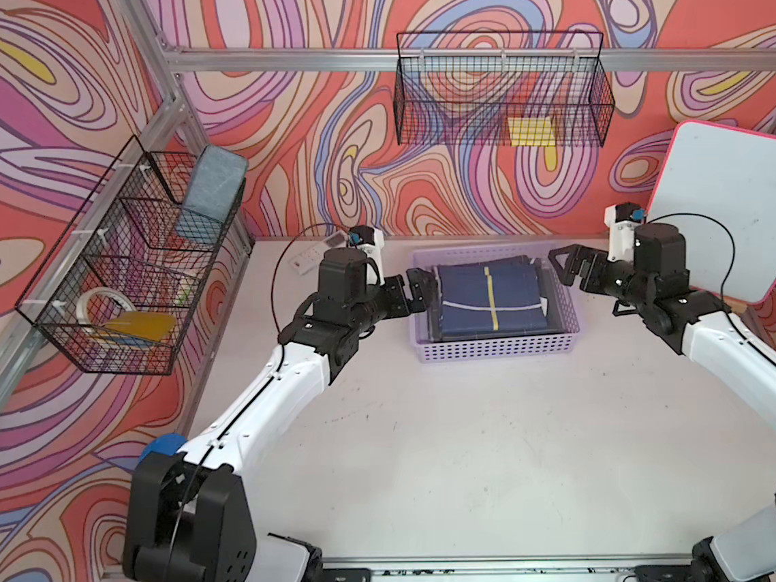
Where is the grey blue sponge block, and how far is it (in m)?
(218, 177), 0.822 m
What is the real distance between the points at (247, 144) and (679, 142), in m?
0.864
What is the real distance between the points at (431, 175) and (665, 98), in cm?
51.2
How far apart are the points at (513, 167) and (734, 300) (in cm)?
54.5
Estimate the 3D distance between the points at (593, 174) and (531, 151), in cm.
16.1
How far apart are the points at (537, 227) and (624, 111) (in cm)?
34.0
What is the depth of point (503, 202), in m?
1.196
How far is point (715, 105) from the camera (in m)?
1.015
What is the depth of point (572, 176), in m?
1.140
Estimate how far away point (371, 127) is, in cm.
104.3
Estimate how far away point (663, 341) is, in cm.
65.5
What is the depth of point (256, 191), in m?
1.157
